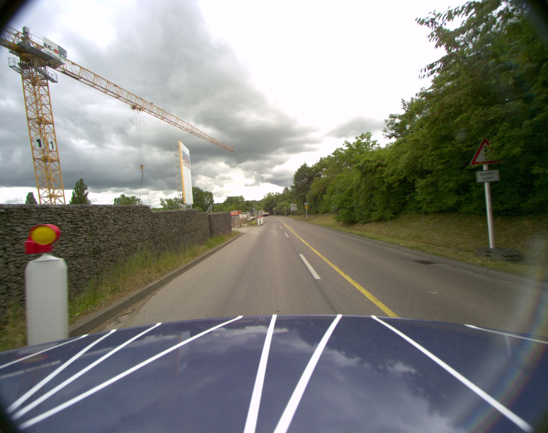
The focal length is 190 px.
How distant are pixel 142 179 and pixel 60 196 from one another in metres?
13.9

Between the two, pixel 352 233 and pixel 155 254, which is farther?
pixel 352 233

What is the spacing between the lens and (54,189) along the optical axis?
1004 inches

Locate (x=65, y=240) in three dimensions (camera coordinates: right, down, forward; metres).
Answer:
(-3.88, 0.41, 3.57)

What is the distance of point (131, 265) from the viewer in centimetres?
463

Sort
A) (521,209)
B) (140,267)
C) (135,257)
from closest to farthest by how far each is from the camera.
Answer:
(140,267) → (135,257) → (521,209)

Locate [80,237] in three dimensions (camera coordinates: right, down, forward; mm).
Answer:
(-3861, 383, 3812)

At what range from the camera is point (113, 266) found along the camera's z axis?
4513mm

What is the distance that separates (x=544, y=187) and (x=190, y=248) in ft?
35.9

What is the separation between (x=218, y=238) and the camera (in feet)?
40.4

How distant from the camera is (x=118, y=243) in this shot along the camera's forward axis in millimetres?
4713

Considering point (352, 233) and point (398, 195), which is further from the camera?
point (352, 233)

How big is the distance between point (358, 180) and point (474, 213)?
7.73 metres

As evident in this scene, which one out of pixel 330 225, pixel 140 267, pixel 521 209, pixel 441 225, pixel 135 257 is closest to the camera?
pixel 140 267

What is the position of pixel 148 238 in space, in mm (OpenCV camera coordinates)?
(-3838, 601, 5842)

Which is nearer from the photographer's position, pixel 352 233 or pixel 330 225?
pixel 352 233

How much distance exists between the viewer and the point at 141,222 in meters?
5.60

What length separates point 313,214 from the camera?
3415 centimetres

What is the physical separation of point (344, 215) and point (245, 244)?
8479 millimetres

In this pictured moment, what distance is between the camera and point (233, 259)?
789cm

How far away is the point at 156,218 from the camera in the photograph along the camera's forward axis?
6.33 meters

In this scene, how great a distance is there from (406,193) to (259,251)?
8582 millimetres

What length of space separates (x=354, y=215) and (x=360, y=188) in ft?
7.84
